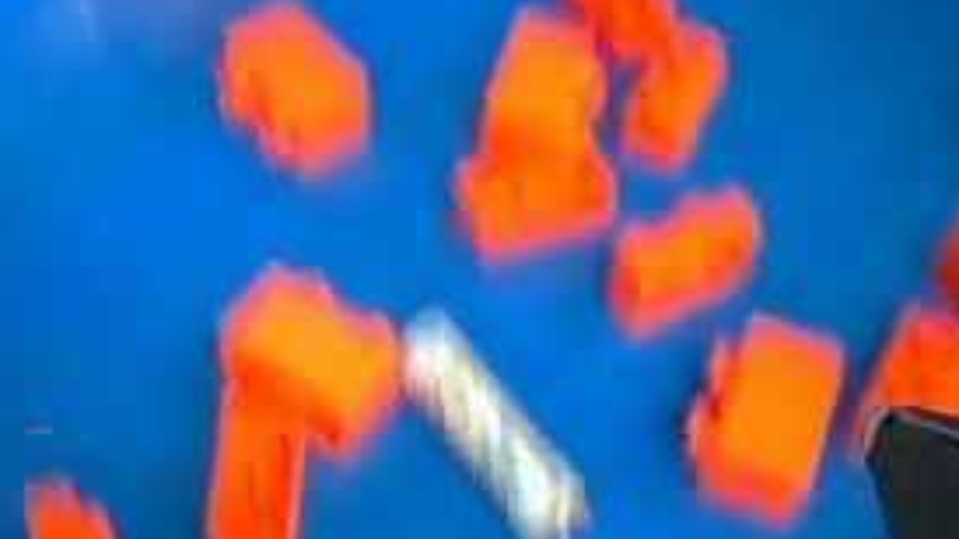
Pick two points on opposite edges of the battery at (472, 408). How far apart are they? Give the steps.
Physical size ≈ 5.0 cm
Endpoints: (407, 325), (573, 537)
Size in the image = sqrt((573 - 407)^2 + (537 - 325)^2) = 269 px
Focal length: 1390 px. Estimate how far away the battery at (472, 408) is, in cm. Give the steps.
Depth = focal length * physical size / size in the image = 1390 * 5.0 / 269 = 25.8 cm
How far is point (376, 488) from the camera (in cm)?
25.2
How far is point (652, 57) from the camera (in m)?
0.304
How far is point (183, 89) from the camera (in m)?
0.301
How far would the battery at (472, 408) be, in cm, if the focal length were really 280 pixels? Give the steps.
Depth = focal length * physical size / size in the image = 280 * 5.0 / 269 = 5.2 cm
